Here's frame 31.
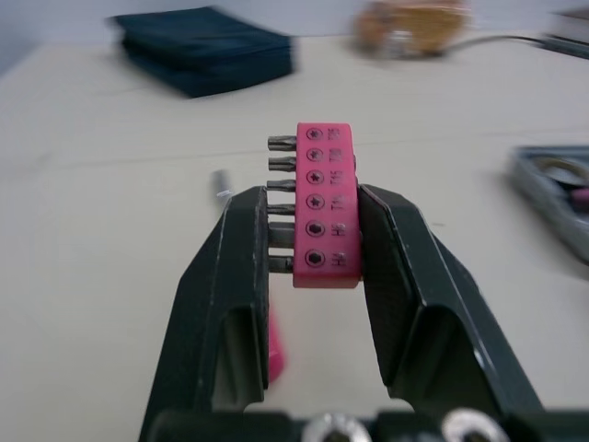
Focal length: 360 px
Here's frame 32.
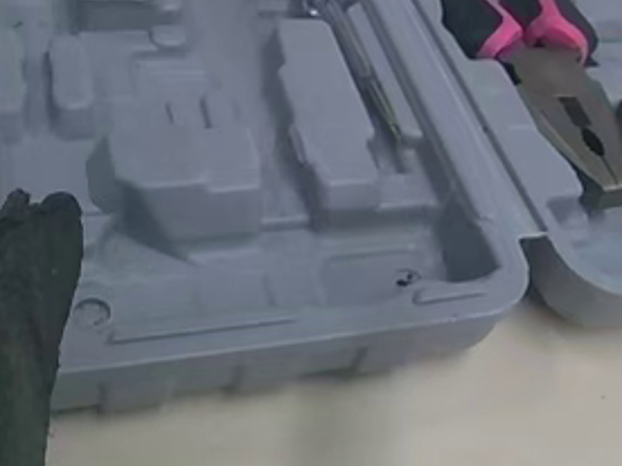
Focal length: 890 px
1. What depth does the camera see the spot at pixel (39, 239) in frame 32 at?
93 mm
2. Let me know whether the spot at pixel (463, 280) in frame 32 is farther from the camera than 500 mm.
Nope
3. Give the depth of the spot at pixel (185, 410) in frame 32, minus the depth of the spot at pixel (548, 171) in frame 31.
-98 mm
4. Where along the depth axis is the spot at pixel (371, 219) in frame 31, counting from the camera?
79 mm
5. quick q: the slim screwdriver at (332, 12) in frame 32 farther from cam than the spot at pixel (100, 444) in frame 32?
Yep
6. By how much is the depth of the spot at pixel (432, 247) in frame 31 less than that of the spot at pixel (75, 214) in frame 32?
41 mm
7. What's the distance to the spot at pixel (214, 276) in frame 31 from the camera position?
62 mm
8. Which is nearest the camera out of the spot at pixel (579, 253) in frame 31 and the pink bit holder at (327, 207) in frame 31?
The pink bit holder at (327, 207) in frame 31
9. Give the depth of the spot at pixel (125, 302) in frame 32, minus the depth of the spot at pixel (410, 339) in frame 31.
118 mm
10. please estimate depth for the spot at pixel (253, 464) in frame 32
174 mm
